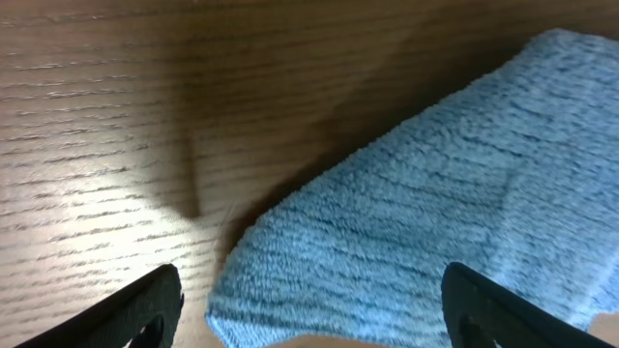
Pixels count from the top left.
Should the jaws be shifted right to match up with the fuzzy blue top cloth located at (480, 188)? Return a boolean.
True

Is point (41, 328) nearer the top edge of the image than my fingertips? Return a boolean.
False

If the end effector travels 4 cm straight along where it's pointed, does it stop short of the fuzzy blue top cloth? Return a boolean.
False

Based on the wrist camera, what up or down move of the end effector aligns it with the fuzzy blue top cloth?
Up by 2.0 cm

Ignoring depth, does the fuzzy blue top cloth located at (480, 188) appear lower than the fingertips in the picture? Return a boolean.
False

